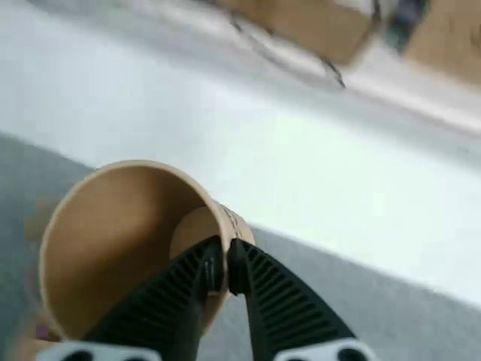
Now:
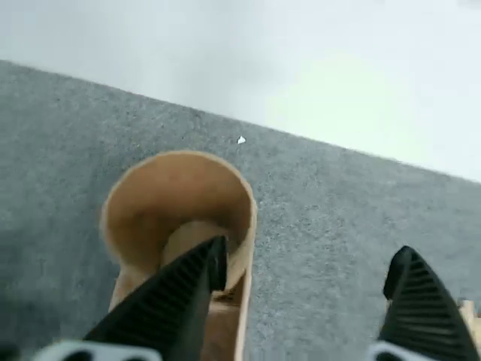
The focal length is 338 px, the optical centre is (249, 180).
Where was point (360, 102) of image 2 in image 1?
[268, 190]
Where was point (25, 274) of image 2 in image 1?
out of view
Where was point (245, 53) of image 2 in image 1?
[177, 140]
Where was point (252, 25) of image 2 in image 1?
[185, 119]
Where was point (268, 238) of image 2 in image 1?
hidden
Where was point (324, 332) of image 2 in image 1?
out of view
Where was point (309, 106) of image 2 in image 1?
[228, 189]
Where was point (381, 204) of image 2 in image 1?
hidden
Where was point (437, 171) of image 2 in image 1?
[329, 253]
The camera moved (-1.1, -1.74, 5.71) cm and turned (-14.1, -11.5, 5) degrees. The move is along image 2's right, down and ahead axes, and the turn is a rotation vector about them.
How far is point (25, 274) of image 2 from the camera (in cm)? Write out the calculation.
Same point in image 1: out of view, so can't triangulate
Depth by eye ≈ 34.8 cm
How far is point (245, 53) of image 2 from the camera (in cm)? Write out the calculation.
Same point in image 1: (177, 140)
Lens distortion: small
Without the rotation = (177, 140) rotated by (14.1, 11.5, -5) degrees = (237, 57)
Parallax in x = 237 - 245 = -8 px, too small to triangulate
Depth by eye ≈ 38.0 cm
